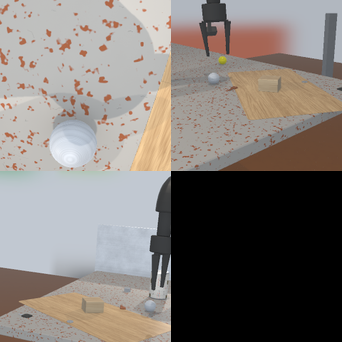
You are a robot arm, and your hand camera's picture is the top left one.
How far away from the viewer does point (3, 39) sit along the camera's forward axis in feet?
0.539

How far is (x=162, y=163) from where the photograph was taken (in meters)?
0.202

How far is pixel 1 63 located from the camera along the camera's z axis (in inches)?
6.77

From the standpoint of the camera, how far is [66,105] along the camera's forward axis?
0.184 metres

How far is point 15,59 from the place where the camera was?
6.69 inches

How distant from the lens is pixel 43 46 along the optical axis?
16.4cm

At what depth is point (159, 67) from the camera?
6.46 inches

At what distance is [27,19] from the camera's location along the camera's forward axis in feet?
0.515

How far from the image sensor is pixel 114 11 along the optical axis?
0.150 metres
